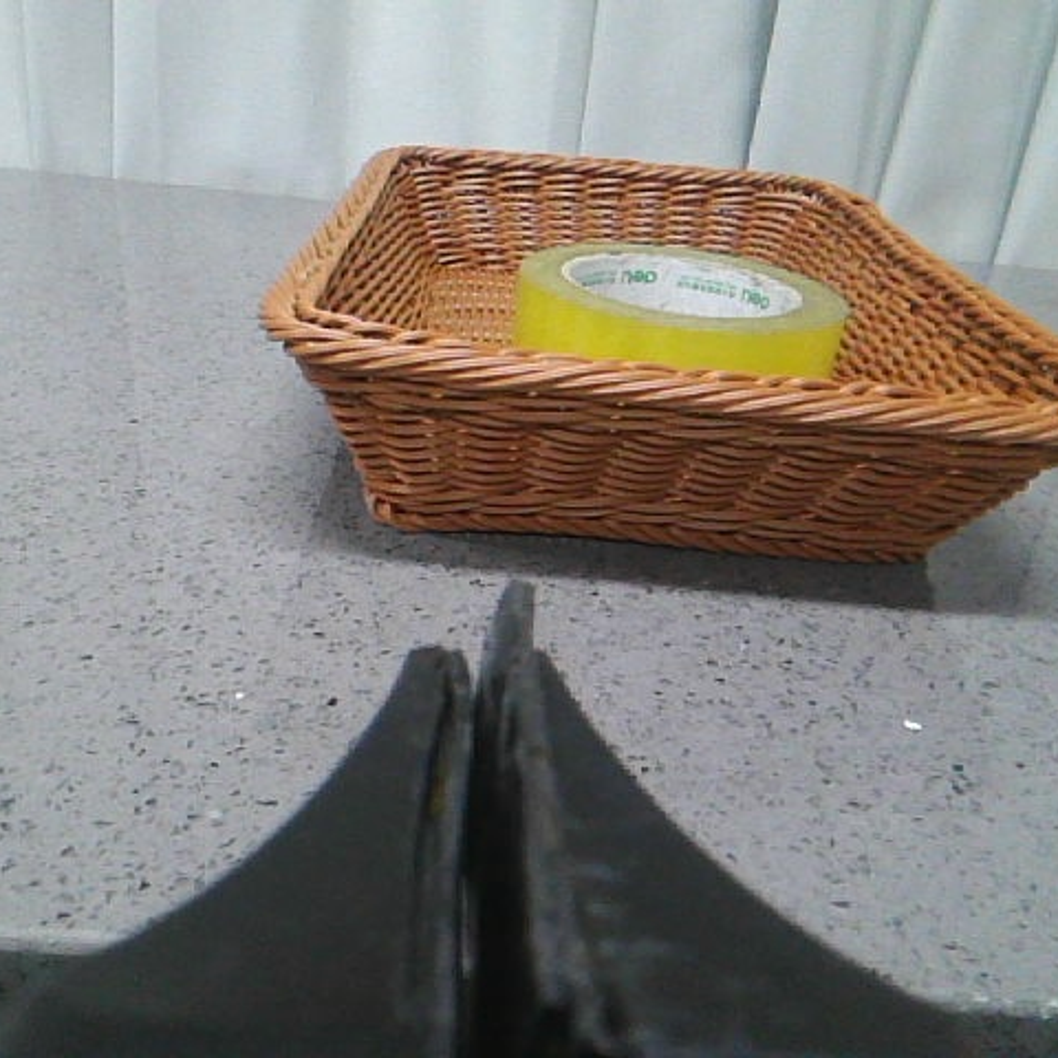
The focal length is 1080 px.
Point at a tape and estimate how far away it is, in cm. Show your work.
Position in the image: (735, 320)
Edges: (516, 290), (843, 324)
Apparent size = √((843 - 516)² + (324 - 290)²) = 329 px
Actual size ≈ 10.5 cm
Distance = focal length × actual size / apparent size = 1080 × 10.5 / 329 = 34.5 cm
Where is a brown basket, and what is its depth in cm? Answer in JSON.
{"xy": [955, 397], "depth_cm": 28.1}
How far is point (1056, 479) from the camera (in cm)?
41.3
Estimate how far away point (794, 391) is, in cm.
27.3
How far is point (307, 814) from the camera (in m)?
0.082
